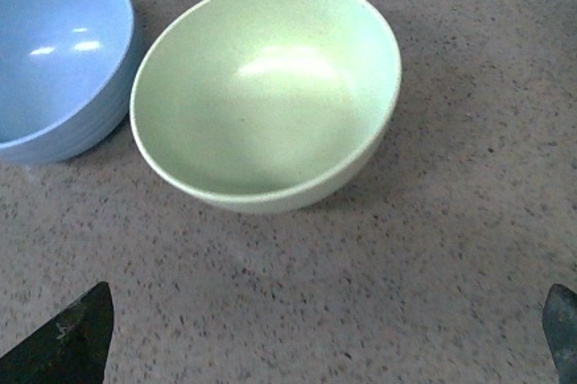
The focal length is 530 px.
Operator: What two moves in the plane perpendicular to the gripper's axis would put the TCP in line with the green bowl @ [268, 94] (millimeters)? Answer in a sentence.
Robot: To center the green bowl @ [268, 94] on the tool axis, the gripper moves 12 millimeters to the left and 40 millimeters down.
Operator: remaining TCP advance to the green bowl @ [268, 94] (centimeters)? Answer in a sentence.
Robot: Only counting the approach direction, the green bowl @ [268, 94] is forward of the fingertip plane by 21.2 centimeters.
